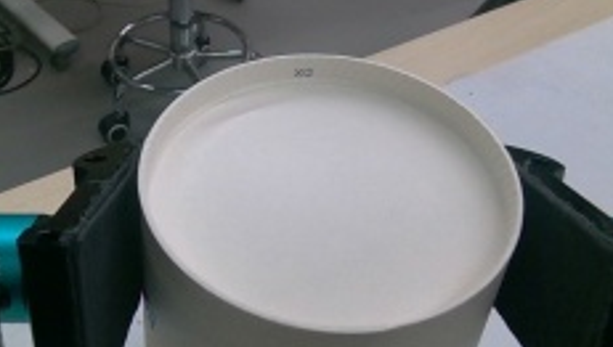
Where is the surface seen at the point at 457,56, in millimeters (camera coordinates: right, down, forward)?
(119, -93, 469)

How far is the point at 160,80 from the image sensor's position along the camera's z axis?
4.297 ft

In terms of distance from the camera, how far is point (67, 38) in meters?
1.39

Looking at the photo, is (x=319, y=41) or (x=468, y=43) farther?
(x=319, y=41)

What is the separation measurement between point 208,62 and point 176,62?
13.9 centimetres

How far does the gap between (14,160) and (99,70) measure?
1.128 ft

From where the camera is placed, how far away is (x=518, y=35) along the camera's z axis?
0.50 m

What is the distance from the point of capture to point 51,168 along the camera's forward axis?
117.3 cm

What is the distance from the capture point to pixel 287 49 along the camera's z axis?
1535 millimetres

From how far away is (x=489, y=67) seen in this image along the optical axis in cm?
43.8

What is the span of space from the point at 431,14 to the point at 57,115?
3.593ft

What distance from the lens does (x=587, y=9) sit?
54.8 cm

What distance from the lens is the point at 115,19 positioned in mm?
1577

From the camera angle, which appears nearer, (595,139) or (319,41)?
(595,139)

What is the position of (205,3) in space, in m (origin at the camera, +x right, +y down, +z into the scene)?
(-0.294, -0.493, 1.655)

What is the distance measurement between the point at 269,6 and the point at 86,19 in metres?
0.52

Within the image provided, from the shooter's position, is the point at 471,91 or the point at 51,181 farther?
the point at 471,91

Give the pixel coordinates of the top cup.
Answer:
(322, 205)
